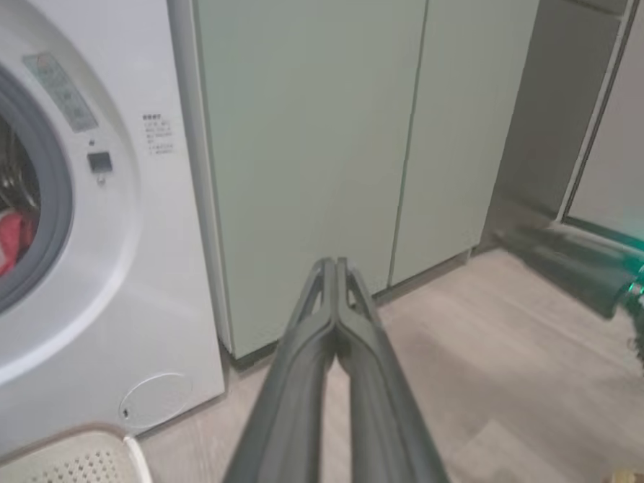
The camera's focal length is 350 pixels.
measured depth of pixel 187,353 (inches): 23.7
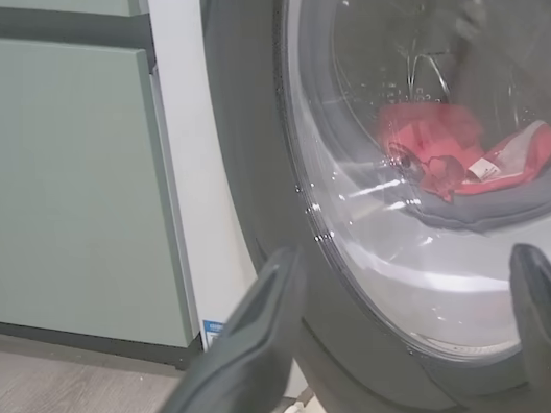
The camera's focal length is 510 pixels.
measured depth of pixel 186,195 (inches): 24.4
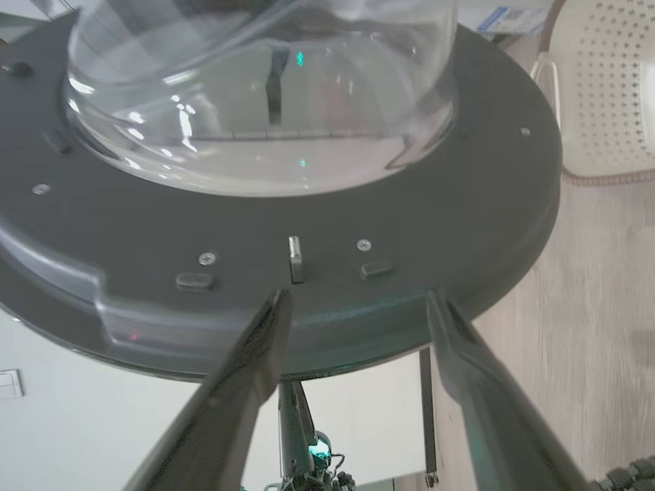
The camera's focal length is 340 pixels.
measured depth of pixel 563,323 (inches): 24.6
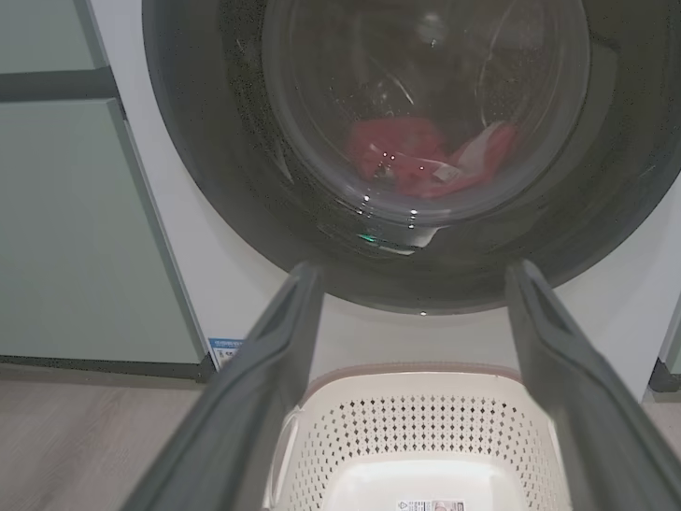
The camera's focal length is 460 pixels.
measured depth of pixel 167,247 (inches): 24.7
